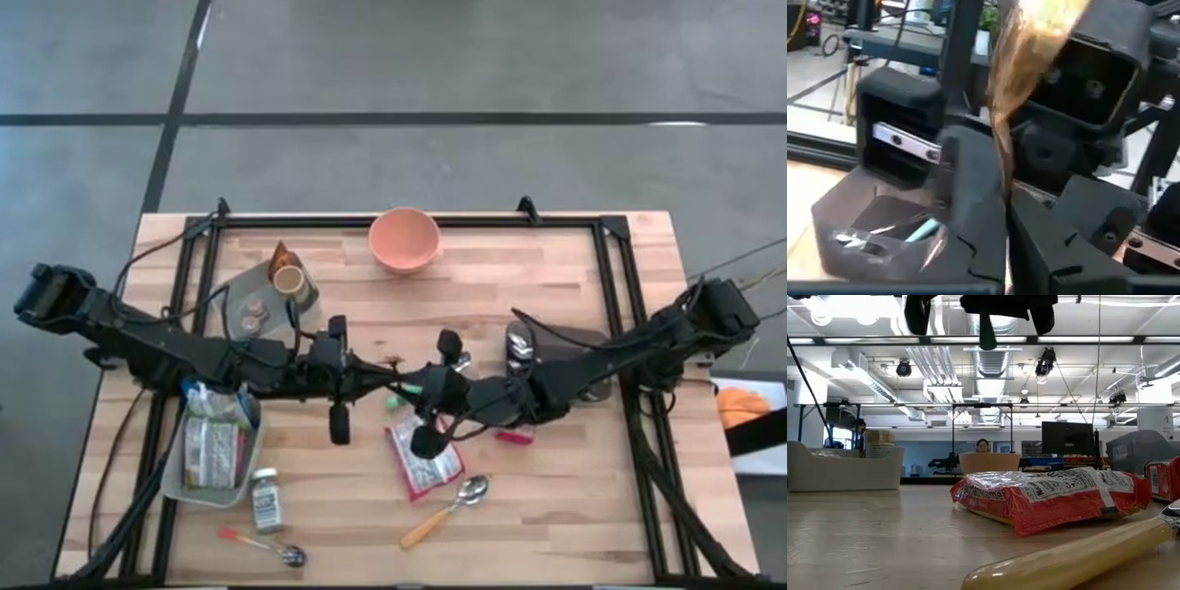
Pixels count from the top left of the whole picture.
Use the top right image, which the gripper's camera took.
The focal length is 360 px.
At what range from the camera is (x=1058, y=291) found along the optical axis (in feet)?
0.19

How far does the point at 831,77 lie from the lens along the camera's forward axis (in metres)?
3.69

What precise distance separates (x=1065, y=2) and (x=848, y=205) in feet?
1.45

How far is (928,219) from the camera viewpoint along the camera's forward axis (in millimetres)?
532

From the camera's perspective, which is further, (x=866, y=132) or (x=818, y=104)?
(x=818, y=104)

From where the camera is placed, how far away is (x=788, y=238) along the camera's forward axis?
44.3 centimetres

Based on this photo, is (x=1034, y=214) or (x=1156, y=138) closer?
(x=1034, y=214)

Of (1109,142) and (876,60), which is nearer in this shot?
(1109,142)

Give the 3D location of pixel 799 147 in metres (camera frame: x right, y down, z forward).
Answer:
(-0.328, -0.001, 0.620)

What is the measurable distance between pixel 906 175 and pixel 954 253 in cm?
13.2

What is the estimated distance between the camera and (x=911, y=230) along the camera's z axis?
19.69 inches

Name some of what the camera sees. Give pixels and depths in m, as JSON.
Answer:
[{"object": "thin brown-green food strip", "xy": [1037, 30], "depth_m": 0.095}]

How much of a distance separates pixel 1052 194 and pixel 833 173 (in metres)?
0.52

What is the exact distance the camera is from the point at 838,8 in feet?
16.70

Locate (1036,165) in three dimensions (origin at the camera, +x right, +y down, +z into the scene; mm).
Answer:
(24, 8, 166)

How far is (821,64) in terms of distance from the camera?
13.148 ft

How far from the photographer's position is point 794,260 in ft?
1.35
